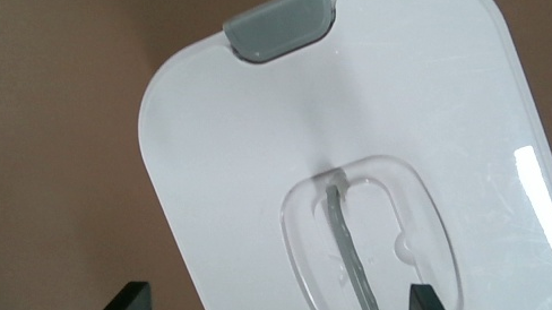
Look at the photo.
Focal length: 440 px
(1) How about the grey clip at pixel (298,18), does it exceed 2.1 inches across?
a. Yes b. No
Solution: b.
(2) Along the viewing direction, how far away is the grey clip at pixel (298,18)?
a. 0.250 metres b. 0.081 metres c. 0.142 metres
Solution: a.
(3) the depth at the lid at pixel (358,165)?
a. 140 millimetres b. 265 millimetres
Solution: b.
